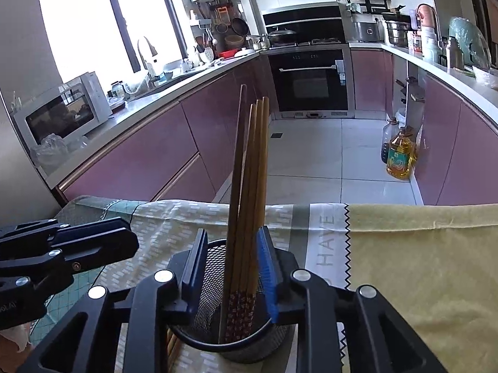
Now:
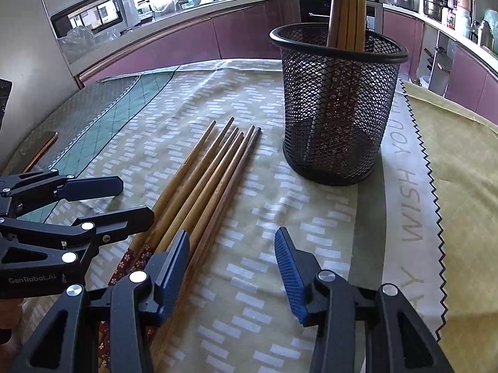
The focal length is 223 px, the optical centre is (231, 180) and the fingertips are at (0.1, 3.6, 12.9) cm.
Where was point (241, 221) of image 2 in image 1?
out of view
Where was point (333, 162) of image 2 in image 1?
[240, 352]
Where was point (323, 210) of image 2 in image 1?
out of view
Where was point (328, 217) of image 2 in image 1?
out of view
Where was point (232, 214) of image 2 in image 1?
out of view
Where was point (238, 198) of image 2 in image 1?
[175, 369]
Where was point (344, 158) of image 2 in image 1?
[249, 350]
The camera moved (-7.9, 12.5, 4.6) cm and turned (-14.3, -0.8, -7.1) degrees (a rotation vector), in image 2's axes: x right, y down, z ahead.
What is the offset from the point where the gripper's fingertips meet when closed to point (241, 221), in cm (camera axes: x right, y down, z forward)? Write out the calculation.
Match in image 1: out of view, so can't triangulate
Depth by eye ≈ 14.3 cm
Right of the camera = (x − centre x) × depth / focal length = (241 − 231) × 14.3 / 223 = 0.6 cm
Down from the camera = (y − centre y) × depth / focal length = (221 − 180) × 14.3 / 223 = 2.6 cm
From the fingertips = (right, down, depth) − fingertips = (0.6, 2.6, 14.3) − (0.1, 3.6, 12.9) = (0.5, -1.0, 1.4) cm
Between the fingers? no
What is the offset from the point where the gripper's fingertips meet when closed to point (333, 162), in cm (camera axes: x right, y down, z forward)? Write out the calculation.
Match in image 1: (240, 352)
Lens distortion: too large to triangulate
Depth by eye ≈ 13.6 cm
Right of the camera ≈ 6.7 cm
Down from the camera ≈ -1.2 cm
From the fingertips = (right, down, depth) − fingertips = (6.7, -1.2, 13.6) − (0.1, 3.6, 12.9) = (6.6, -4.8, 0.7) cm
Between the fingers? no
